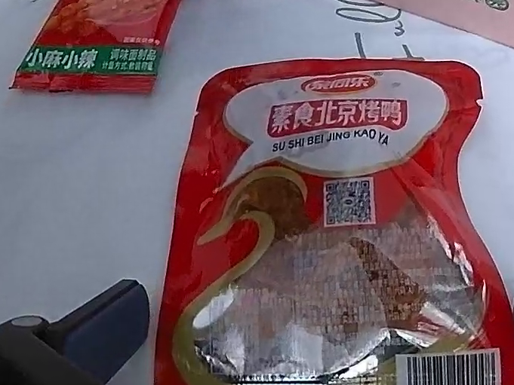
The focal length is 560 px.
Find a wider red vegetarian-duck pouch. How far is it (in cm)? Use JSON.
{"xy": [357, 308], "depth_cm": 11.9}
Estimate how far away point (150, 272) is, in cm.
15.9
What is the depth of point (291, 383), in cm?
11.4
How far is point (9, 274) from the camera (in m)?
0.157
